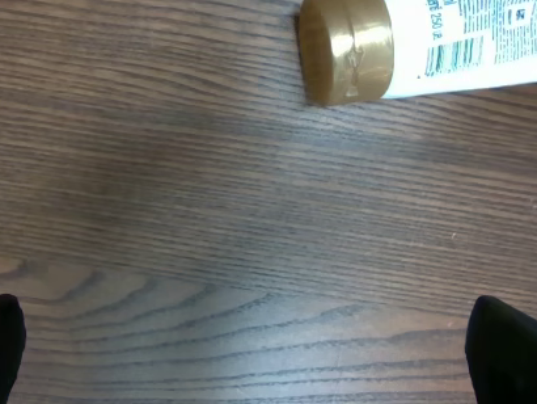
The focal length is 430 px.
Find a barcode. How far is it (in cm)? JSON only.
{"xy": [453, 57], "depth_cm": 17.1}
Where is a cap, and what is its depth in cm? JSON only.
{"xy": [346, 42], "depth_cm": 16.3}
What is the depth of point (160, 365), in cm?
24.1
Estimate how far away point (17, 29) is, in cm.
21.2
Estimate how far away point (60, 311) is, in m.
0.237
